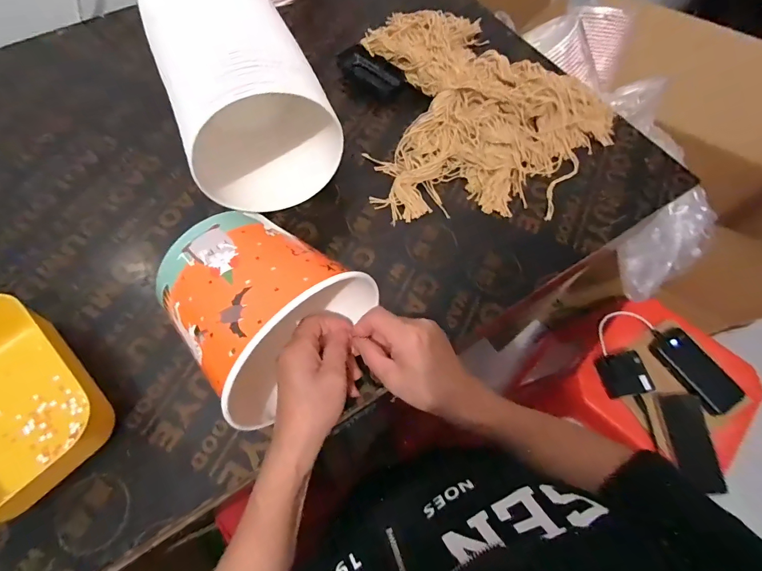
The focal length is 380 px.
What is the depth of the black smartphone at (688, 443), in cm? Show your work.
Opposite edges: (675, 393), (707, 493)
Actual size across the line of sight ≈ 18.1 cm
Size in pixels = √((707 − 675)² + (493 − 393)²) = 105 px
Distance from the camera = focal length × actual size / size in pixels = 380 × 18.1 / 105 = 65.5 cm
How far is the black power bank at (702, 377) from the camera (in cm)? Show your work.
Opposite edges: (656, 330), (731, 410)
Actual size across the line of sight ≈ 19.9 cm
Size in pixels = √((731 − 656)² + (410 − 330)²) = 110 px
Distance from the camera = focal length × actual size / size in pixels = 380 × 19.9 / 110 = 68.7 cm
